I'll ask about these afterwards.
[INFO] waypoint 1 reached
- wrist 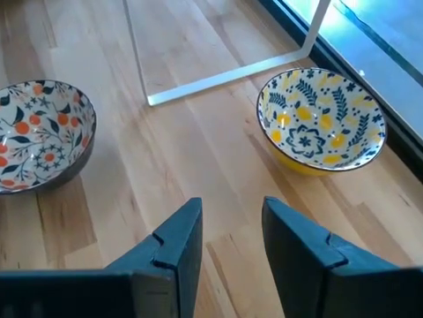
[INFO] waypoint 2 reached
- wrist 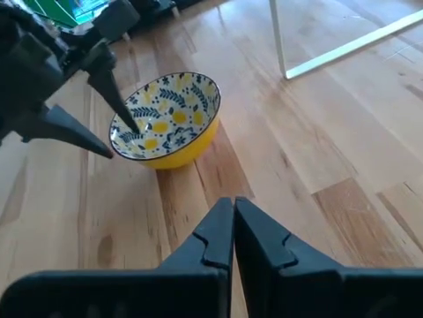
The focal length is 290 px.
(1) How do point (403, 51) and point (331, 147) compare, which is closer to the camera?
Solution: Point (331, 147).
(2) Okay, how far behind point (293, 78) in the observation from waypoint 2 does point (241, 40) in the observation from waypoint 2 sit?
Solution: 8.6 cm.
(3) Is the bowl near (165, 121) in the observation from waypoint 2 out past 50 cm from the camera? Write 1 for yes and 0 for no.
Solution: 0
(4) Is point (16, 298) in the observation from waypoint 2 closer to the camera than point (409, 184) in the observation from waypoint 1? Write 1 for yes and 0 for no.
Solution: 1
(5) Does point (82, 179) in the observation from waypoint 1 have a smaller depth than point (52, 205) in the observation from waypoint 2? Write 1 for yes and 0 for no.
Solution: 1
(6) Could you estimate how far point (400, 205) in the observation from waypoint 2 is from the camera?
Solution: 21.7 cm.
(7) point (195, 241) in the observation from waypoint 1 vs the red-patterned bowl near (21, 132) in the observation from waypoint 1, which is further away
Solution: The red-patterned bowl near (21, 132) in the observation from waypoint 1.
